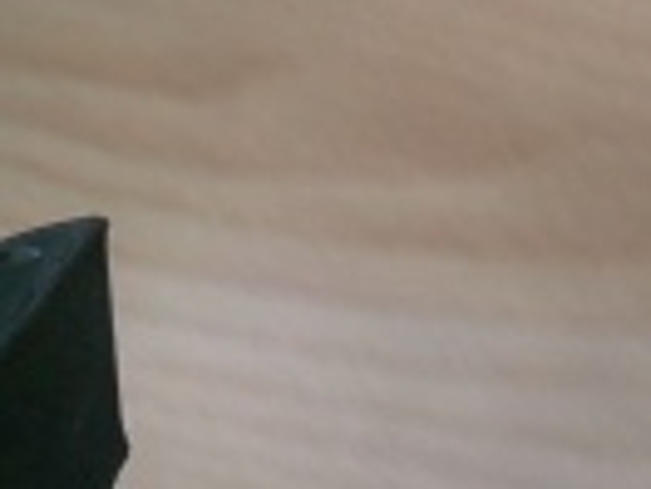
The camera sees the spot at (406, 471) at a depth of fifteen centimetres.
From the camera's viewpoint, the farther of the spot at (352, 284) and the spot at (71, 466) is the spot at (352, 284).
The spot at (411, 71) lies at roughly nineteen centimetres from the camera.
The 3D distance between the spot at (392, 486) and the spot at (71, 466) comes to seven centimetres.
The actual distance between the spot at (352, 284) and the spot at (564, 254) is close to three centimetres.
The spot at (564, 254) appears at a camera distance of sixteen centimetres.
